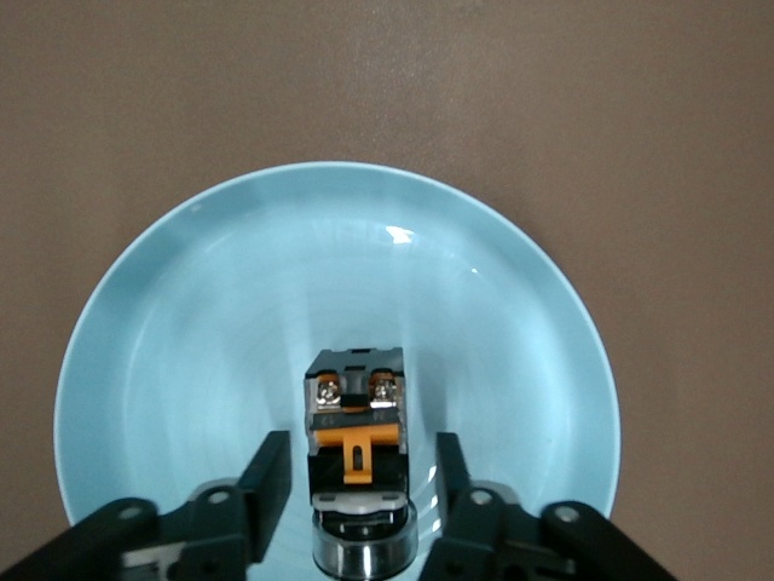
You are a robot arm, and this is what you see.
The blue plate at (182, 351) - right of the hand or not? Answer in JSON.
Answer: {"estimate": false}
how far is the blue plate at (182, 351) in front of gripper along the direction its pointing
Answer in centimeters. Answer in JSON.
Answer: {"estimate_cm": 0.5}
